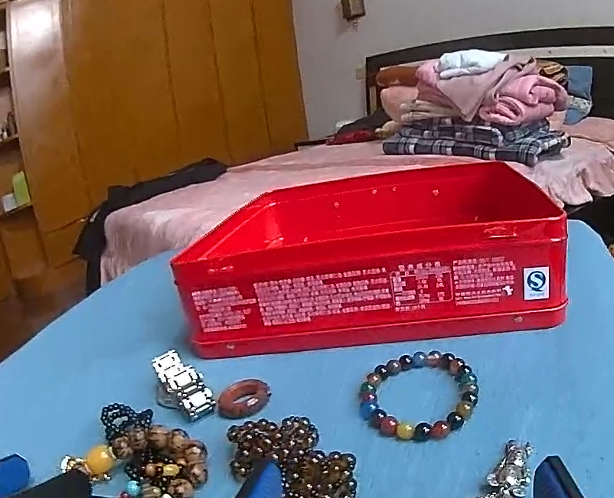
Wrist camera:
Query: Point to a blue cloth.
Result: (599, 402)
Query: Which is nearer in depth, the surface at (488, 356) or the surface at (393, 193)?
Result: The surface at (488, 356).
